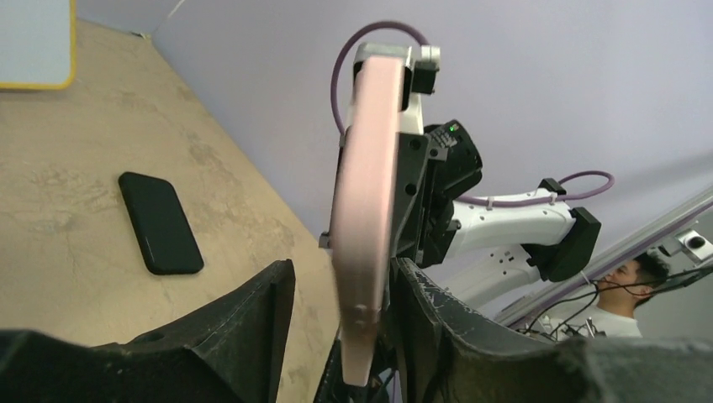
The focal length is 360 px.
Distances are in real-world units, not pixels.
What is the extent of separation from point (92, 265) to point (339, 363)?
0.37 m

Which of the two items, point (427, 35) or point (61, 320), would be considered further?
point (427, 35)

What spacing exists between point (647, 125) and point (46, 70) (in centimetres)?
98.7

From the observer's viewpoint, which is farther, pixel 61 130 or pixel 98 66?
pixel 98 66

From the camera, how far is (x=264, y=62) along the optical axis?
790 mm

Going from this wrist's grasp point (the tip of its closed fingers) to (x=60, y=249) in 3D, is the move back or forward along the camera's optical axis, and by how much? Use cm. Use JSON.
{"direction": "forward", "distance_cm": 19.2}

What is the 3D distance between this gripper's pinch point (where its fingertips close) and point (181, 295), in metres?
0.35

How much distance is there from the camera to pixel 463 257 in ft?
2.72

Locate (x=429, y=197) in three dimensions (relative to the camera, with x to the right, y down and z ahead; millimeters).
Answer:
(52, -6, 281)

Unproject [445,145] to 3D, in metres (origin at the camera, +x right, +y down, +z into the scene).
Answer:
(0.075, -0.053, 0.324)

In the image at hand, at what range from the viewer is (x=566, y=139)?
744 millimetres

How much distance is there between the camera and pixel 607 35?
2.258ft

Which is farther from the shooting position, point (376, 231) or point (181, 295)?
point (181, 295)

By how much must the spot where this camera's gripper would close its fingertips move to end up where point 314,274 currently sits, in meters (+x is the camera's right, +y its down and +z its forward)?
(-0.087, 0.114, 0.580)

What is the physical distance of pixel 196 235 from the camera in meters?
0.51

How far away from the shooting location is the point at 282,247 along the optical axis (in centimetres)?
68.8

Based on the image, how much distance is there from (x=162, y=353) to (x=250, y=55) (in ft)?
2.79

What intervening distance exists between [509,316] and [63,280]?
773mm

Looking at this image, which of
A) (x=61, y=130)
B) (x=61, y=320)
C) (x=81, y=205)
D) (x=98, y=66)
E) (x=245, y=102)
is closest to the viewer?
(x=61, y=320)

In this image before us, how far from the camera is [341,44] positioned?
762mm

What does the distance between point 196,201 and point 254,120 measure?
0.32 metres

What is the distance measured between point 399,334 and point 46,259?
366 millimetres

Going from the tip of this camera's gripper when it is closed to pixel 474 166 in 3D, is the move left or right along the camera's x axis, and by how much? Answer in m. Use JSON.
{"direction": "right", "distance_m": 0.112}

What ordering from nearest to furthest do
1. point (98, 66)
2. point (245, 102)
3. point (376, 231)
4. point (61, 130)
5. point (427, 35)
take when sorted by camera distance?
1. point (376, 231)
2. point (61, 130)
3. point (98, 66)
4. point (427, 35)
5. point (245, 102)

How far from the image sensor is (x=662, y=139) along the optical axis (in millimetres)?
720

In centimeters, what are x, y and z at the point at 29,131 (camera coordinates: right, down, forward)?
(-36.7, -8.1, 39.4)

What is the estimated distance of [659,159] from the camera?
28.73 inches
